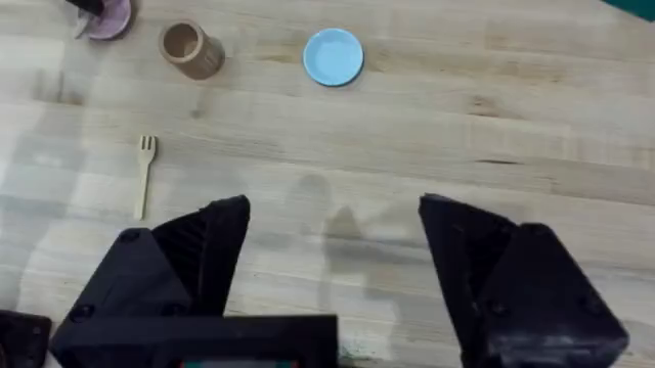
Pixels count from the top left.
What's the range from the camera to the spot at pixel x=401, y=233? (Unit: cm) 47.7 cm
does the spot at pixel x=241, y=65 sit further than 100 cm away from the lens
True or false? False
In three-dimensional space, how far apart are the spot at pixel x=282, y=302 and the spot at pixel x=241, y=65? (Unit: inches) 12.6 in
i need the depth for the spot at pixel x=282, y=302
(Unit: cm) 47.8 cm
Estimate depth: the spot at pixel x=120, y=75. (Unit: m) 0.524 m
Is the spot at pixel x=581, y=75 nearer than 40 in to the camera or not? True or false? True
